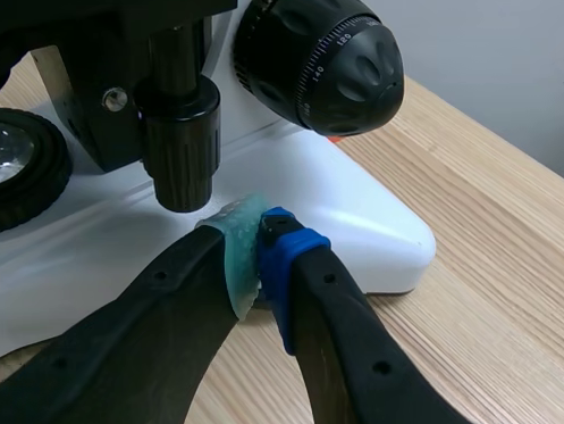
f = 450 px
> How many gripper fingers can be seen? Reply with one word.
Two
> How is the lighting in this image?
Bright, with soft shadows.
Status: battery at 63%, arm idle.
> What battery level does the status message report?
The battery level is reported as 63%.
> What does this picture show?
A dark two-fingered gripper with teal and blue material at its tips is in front of a white device with black knobs on a light wooden surface.
> What distance separates the stage knob at pixel <183, 156> from the camera?
In camera coordinates, the stage knob at pixel <183, 156> has a depth of 5.8in.
> whats closer to the camera point <351, 107> or point <422, 181>
The nearer to the camera, of point <351, 107> and point <422, 181>, is point <351, 107>.
